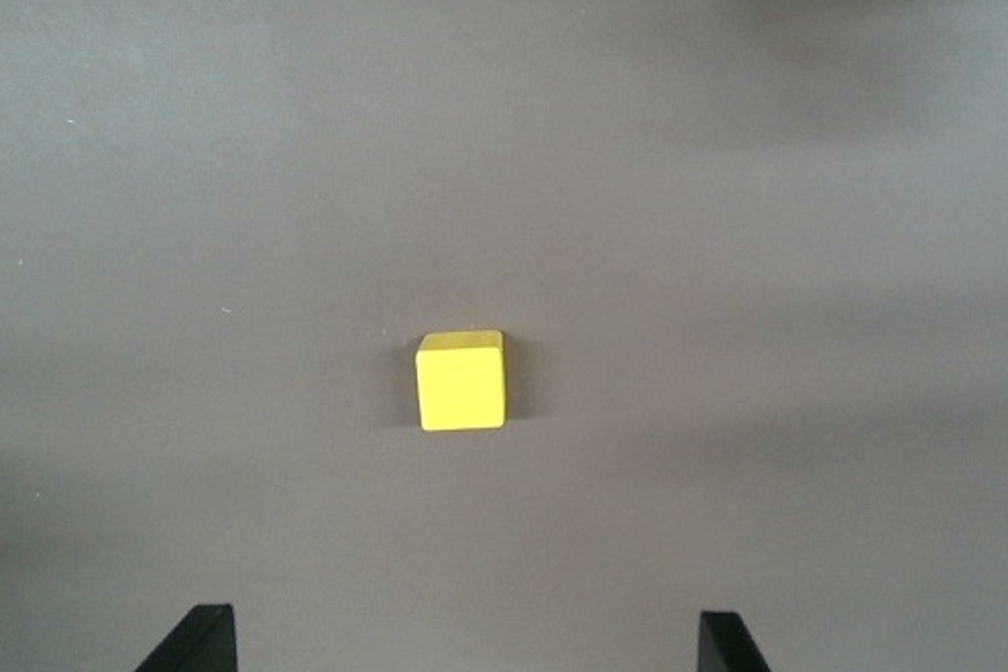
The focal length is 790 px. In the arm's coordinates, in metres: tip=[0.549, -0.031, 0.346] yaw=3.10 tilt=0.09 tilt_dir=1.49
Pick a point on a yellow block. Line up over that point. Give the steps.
Yellow block: pixel (459, 379)
Going straight down, the gripper lands at: (505, 327)
Offset right in the picture: about -0.027 m
Offset up in the picture: about -0.022 m
Picture right, in the arm's axes = (cos(yaw), sin(yaw)) = (cos(3.10), sin(3.10)) = (-0.999, 0.042)
Picture up, in the arm's axes = (-sin(yaw), cos(yaw)) = (-0.042, -0.999)
Move = offset right * picture right + offset up * picture up = -0.027 * (-0.999, 0.042) + (-0.022) * (-0.042, -0.999) = (0.028, 0.021) m
New position = tip + move = (0.549, -0.031) + (0.028, 0.021) = (0.577, -0.010) m
Length of the move = sqrt(0.028^2 + 0.021^2) = 0.035 m
Lined up already (within 0.02 m)? 0.035 >= 0.02, so no
